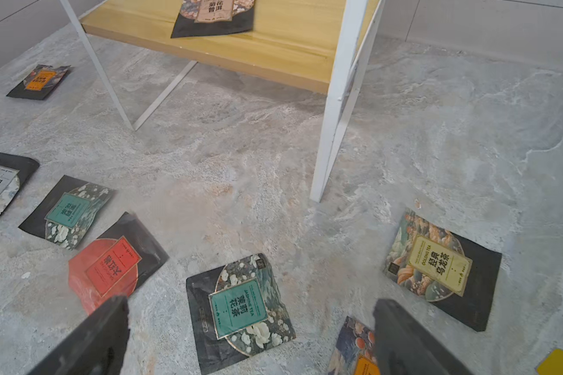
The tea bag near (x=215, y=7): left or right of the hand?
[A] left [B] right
[A] left
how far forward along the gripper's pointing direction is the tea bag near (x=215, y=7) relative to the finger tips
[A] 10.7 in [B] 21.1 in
[A] 10.7 in
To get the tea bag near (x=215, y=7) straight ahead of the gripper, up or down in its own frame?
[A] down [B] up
[B] up
